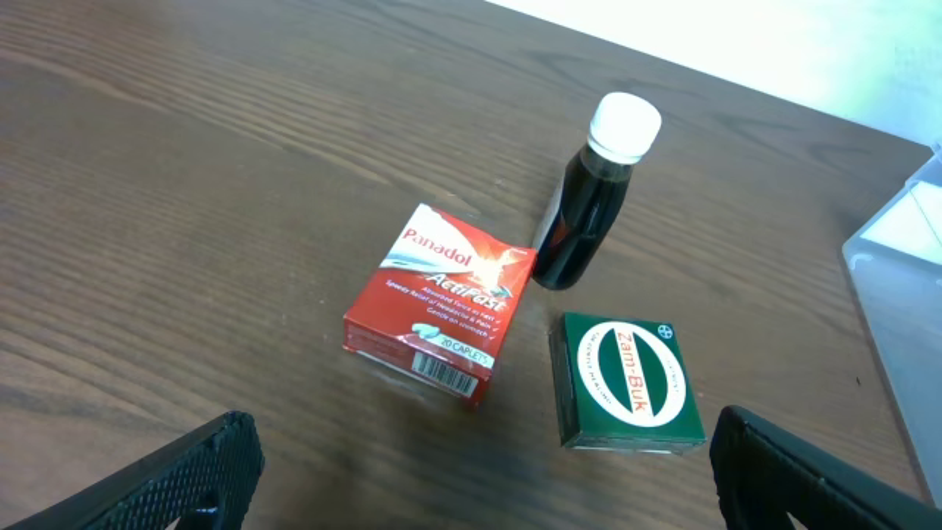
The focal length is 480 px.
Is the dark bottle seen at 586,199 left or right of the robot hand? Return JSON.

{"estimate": "right"}

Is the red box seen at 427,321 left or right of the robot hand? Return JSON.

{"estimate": "left"}

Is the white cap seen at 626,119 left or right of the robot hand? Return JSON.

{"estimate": "right"}

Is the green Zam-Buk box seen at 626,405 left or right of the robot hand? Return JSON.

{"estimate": "right"}

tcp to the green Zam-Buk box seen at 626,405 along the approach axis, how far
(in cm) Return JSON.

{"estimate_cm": 9.9}

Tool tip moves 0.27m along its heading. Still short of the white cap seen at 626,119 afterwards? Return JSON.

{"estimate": false}

